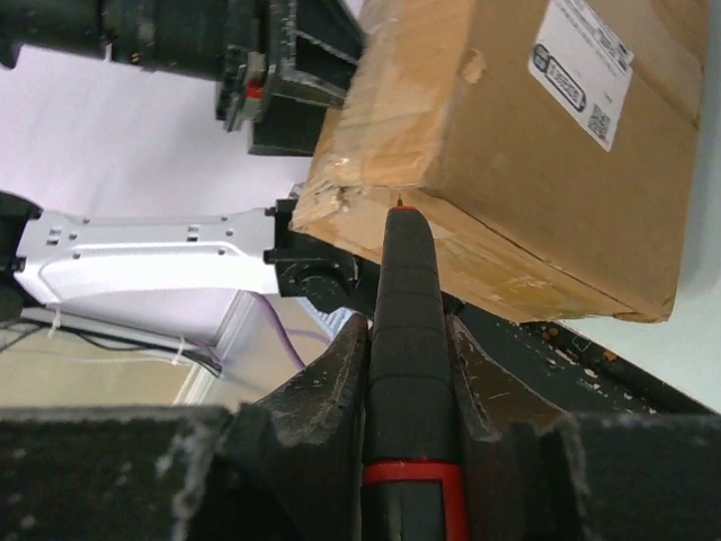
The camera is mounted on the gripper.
Operator: Can you tell how far the point at [203, 153] is from the camera?
Robot: Roughly 0.688 m from the viewpoint.
Operator: Can you tell how far the point at [34, 230] is from the camera?
Robot: Roughly 0.413 m from the viewpoint.
Operator: Can you tell how far the point at [73, 302] is from the camera?
Robot: Roughly 0.686 m from the viewpoint.
Operator: Can you tell how far the point at [12, 379] is from the camera?
Robot: Roughly 0.663 m from the viewpoint.
Operator: Can you tell how far the point at [245, 42] is from the camera?
Robot: Roughly 0.244 m from the viewpoint.
